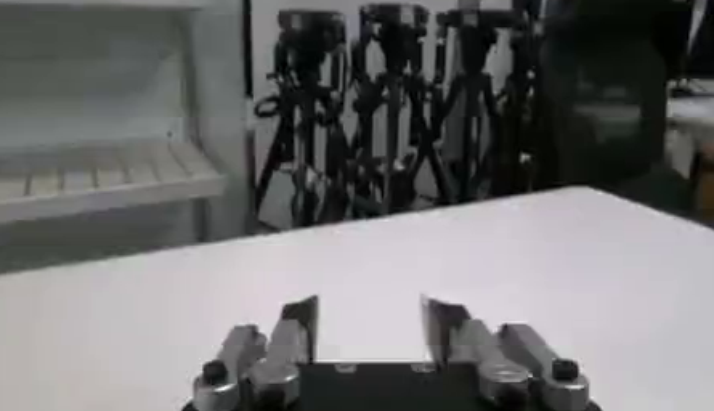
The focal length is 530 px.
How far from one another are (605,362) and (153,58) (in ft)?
3.898

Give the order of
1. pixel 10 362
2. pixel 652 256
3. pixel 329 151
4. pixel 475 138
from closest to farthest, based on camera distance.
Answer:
pixel 10 362 → pixel 652 256 → pixel 329 151 → pixel 475 138

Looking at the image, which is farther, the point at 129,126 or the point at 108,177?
the point at 129,126

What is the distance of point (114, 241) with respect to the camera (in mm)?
1320

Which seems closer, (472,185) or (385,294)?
(385,294)

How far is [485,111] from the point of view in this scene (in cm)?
154.6

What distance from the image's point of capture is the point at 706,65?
173.2cm

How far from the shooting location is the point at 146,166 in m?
1.104

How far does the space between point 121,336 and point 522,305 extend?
35.3 cm

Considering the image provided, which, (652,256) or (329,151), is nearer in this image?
(652,256)

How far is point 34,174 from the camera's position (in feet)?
3.348

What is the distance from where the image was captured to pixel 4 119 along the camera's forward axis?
1.146 metres

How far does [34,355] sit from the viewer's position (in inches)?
15.64

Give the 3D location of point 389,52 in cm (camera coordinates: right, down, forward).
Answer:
(8.3, -40.2, 137.8)

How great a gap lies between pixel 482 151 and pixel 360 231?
97.9 centimetres

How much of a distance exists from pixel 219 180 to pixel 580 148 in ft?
2.412

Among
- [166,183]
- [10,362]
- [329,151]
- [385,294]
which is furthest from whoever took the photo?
[329,151]

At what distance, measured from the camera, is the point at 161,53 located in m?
1.265

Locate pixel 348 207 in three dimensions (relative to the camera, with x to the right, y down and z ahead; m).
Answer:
(-0.022, 0.005, 1.379)

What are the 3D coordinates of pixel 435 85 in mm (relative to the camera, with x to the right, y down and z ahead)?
(240, -368, 1621)

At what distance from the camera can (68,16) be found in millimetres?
1151

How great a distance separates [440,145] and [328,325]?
128.6 cm

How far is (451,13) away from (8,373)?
141.6 cm
